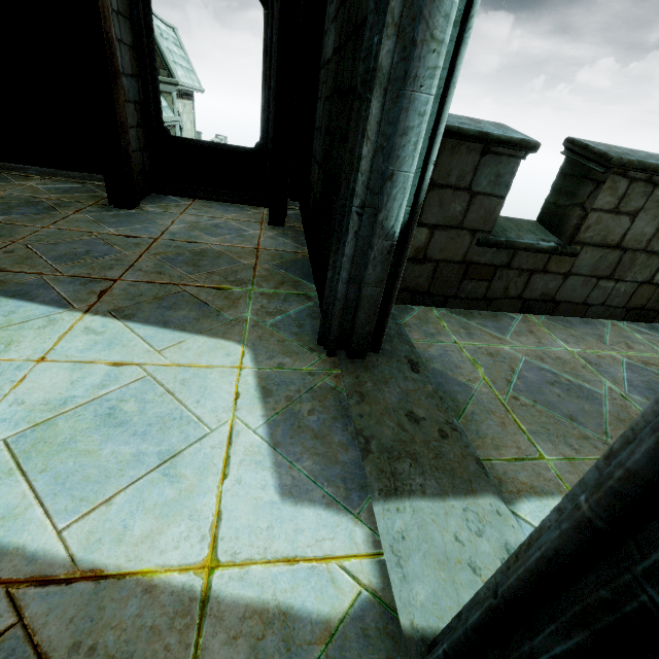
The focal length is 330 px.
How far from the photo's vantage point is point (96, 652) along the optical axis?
1.04 m

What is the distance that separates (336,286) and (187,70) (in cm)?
2438

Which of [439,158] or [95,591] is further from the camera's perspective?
[439,158]

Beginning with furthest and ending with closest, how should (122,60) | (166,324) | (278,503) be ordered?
(122,60)
(166,324)
(278,503)

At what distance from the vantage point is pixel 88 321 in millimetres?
2451

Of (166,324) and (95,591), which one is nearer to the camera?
(95,591)

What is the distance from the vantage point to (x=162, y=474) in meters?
1.56

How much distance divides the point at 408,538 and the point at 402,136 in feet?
6.26

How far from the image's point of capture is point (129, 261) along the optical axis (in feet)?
11.2

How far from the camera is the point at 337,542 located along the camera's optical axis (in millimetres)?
1418

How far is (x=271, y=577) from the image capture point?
1.28 meters

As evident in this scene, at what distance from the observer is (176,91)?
1680cm

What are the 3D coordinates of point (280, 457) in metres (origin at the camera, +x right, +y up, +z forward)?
(-0.26, -0.67, 1.72)

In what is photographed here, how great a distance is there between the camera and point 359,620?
1.21 m

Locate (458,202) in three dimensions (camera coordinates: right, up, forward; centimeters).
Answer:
(116, 114, 296)

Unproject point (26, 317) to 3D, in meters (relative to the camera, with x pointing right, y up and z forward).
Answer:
(-2.19, 0.09, 2.38)

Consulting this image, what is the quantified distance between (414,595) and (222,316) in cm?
226

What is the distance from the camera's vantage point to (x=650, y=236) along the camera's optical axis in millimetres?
3416

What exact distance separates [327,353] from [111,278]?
85.5 inches

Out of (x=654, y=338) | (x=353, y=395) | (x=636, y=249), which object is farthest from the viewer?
(x=654, y=338)

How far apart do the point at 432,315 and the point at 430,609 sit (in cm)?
256

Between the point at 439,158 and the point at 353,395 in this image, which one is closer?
the point at 353,395

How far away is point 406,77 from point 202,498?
221cm
